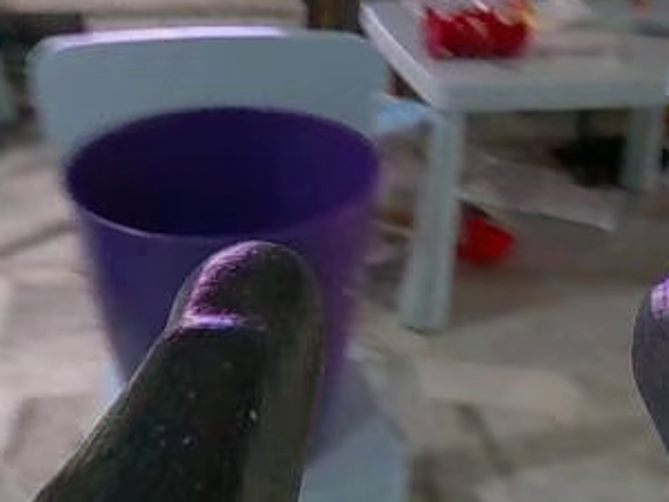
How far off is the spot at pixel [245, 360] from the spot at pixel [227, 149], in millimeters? Looks like 858 mm.
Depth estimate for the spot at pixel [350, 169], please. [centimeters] 87.1 cm.
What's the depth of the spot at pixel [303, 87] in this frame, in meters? Estimated at 0.991 m.
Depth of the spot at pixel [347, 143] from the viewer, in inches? Roughly 34.1 in.
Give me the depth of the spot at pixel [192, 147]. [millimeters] The spot at pixel [192, 147] sits about 909 mm away.
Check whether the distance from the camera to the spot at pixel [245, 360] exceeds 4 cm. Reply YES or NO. YES.
